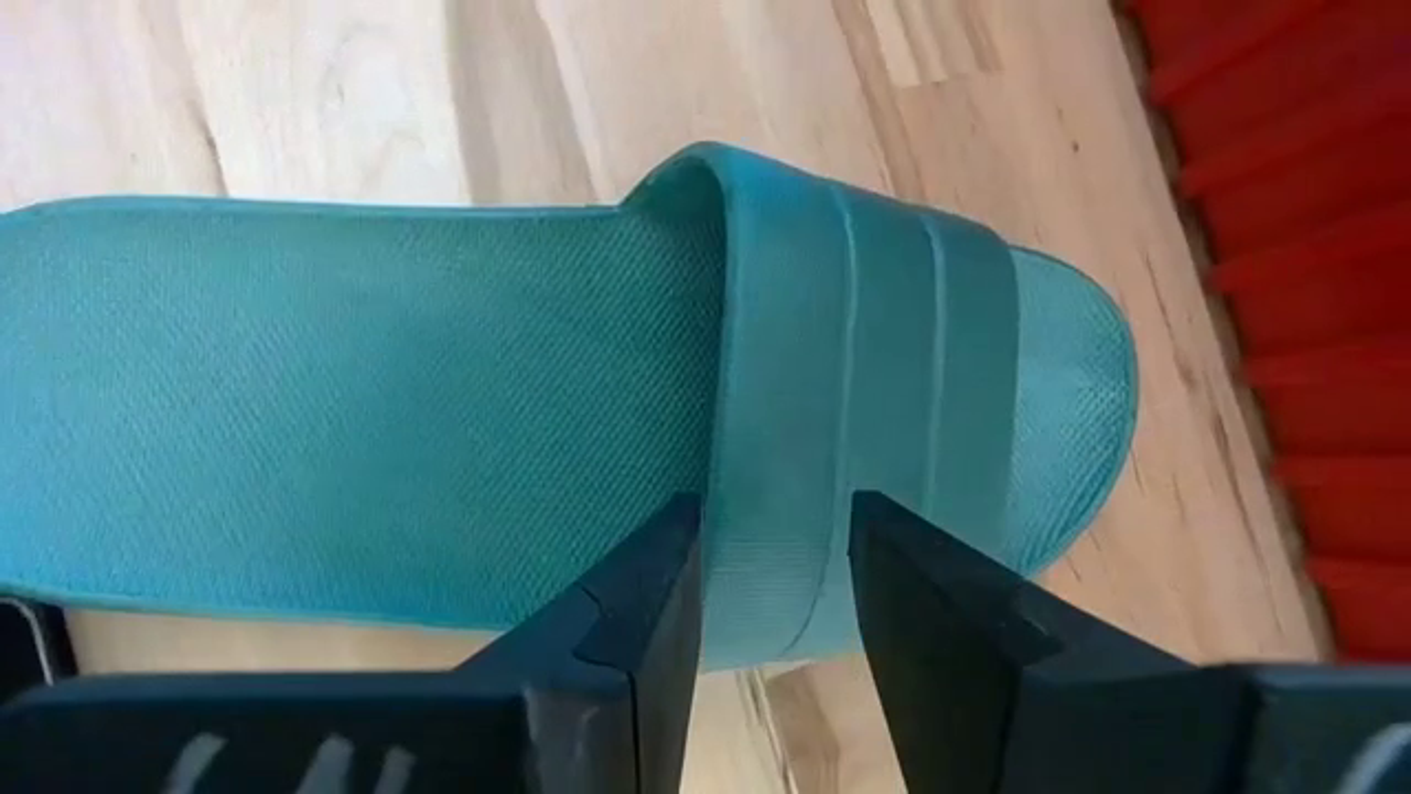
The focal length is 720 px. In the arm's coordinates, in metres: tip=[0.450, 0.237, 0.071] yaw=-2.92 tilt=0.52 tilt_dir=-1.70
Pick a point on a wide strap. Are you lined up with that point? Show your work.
Wide strap: pixel (849, 417)
Spot straight below the gripper: (769, 518)
Offset right in the image ~ 0.015 m
Offset up in the image ~ 0.017 m
Image right, in the arm's axes = (cos(yaw), sin(yaw)) = (cos(-2.92), sin(-2.92)) = (-0.976, -0.220)
Image up, in the arm's axes = (-sin(yaw), cos(yaw)) = (0.220, -0.976)
Move = offset right * image right + offset up * image up = 0.015 * (-0.976, -0.220) + 0.017 * (0.220, -0.976) = (-0.011, -0.020) m
Goal = tip + move = (0.450, 0.237) + (-0.011, -0.020) = (0.439, 0.217) m
Distance to move = sqrt((-0.011)**2 + (-0.020)**2) = 0.023 m
Lined up (within 0.02 m)? 0.023 >= 0.02, so no
